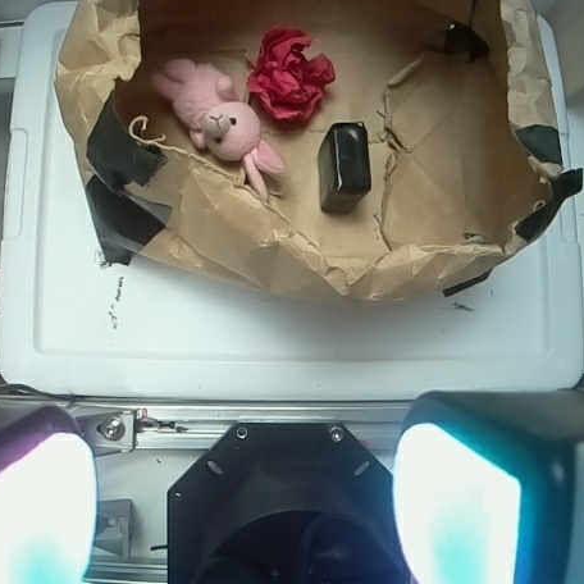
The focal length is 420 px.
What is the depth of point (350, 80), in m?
0.310
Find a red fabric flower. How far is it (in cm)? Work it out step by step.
Position in the image: (288, 83)
Endpoints: (259, 55), (321, 97)
Apparent size = √((321 − 259)² + (97 − 55)²) = 75 px
Real size ≈ 5.3 cm
Depth = focal length × real size / apparent size = 420 × 5.3 / 75 = 29.7 cm
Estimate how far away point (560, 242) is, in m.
0.289
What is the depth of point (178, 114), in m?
0.286
